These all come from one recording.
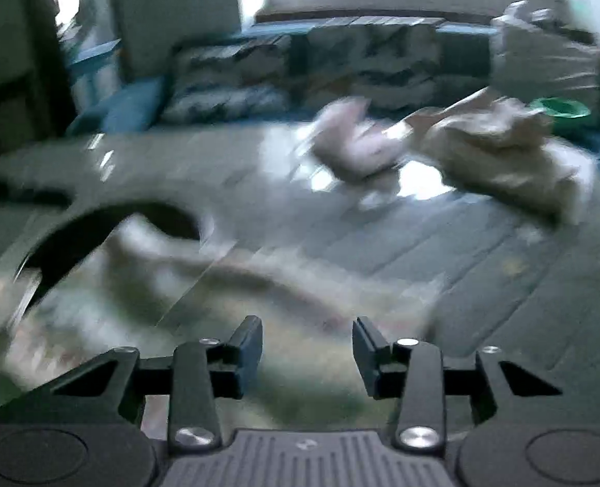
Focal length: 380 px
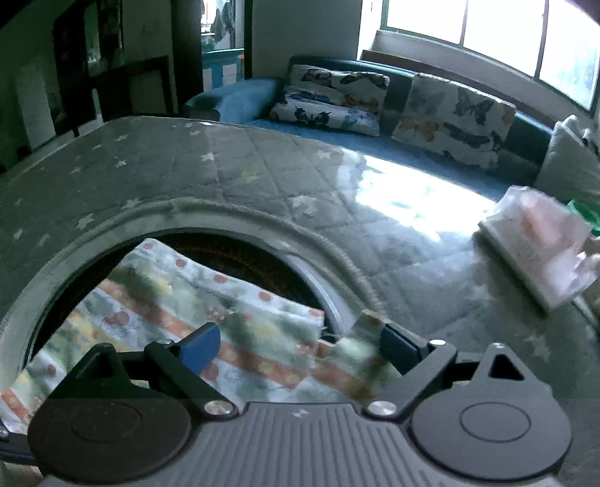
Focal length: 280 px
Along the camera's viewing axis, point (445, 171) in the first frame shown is 17.0 in out.
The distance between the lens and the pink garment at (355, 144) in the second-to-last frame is 16.6 in.
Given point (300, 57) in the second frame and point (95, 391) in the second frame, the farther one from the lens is point (300, 57) in the second frame.
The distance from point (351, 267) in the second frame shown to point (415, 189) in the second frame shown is 6.1 in.
